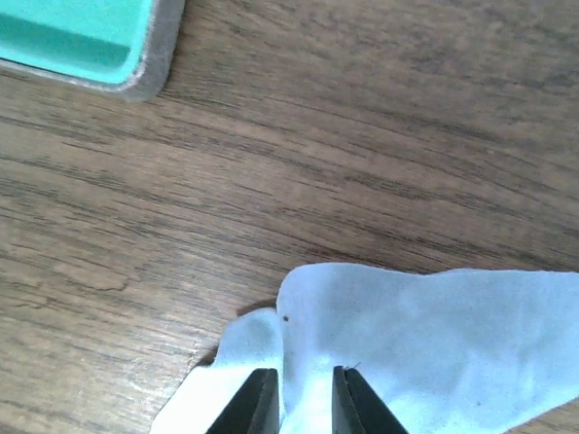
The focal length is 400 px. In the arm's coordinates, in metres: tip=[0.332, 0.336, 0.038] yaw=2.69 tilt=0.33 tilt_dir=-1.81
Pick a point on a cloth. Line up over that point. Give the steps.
Cloth: pixel (469, 352)
Going straight down, the gripper lands at: (308, 363)
Error right in the image ≈ 0.043 m
Error up in the image ≈ 0.004 m
Image right, in the arm's axes = (cos(yaw), sin(yaw)) = (cos(2.69), sin(2.69)) = (-0.900, 0.436)
Image up, in the arm's axes = (-sin(yaw), cos(yaw)) = (-0.436, -0.900)
Move = error right × image right + error up × image up = 0.043 × (-0.900, 0.436) + 0.004 × (-0.436, -0.900) = (-0.040, 0.015) m
New position = tip + move = (0.332, 0.336) + (-0.040, 0.015) = (0.292, 0.351) m
Length of the move = √((-0.040)² + 0.015²) = 0.043 m
Already lined up (within 0.02 m)? 0.043 ≥ 0.02, so no
